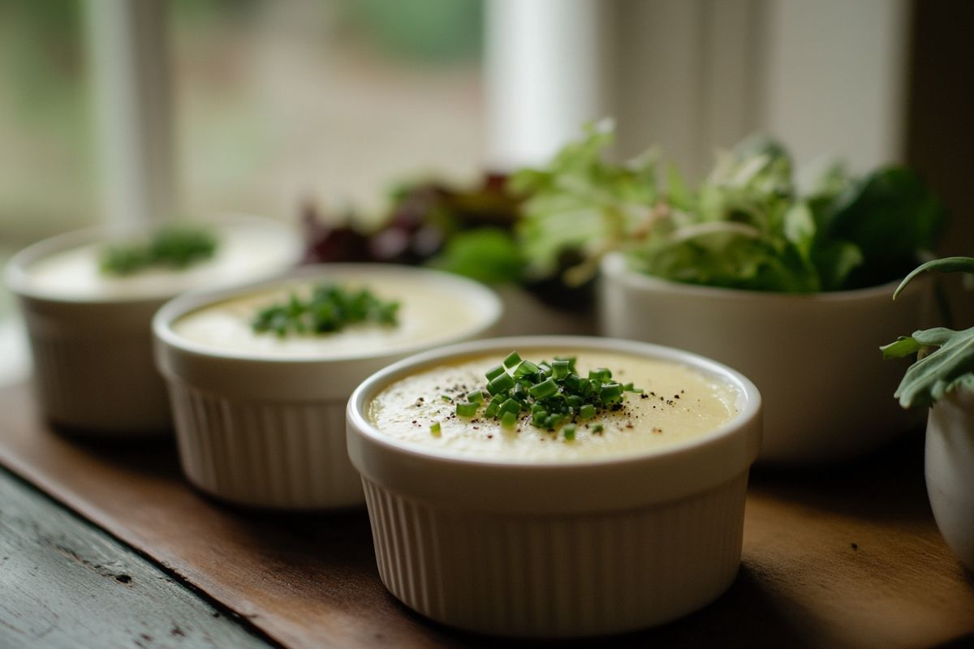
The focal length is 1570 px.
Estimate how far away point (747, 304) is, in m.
0.41
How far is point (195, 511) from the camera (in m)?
0.42
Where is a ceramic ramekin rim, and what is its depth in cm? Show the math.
Pixel: (549, 341)
Edge pixels: (351, 400), (760, 394)
Size in the image = sqrt((760 - 351)^2 + (400 - 394)^2) = 409 px
Actual size: about 10.2 cm
Depth = focal length * actual size / size in the image = 1570 * 10.2 / 409 = 39.2 cm
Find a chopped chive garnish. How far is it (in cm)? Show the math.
Pixel: (546, 394)
Edge pixels: (468, 394), (638, 390)
Size in the image = sqrt((638 - 468)^2 + (394 - 390)^2) = 170 px
Actual size: about 4.0 cm
Depth = focal length * actual size / size in the image = 1570 * 4.0 / 170 = 36.9 cm
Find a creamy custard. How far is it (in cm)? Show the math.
Pixel: (619, 433)
Edge pixels: (368, 415), (736, 406)
Size in the image = sqrt((736 - 368)^2 + (415 - 406)^2) = 368 px
Actual size: about 8.7 cm
Depth = focal length * actual size / size in the image = 1570 * 8.7 / 368 = 37.1 cm
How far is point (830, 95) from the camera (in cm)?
57.6
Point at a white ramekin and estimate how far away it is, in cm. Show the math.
Pixel: (555, 517)
Edge pixels: (371, 520), (742, 517)
Size in the image = sqrt((742 - 371)^2 + (520 - 517)^2) = 371 px
Actual size: about 8.1 cm
Depth = focal length * actual size / size in the image = 1570 * 8.1 / 371 = 34.3 cm
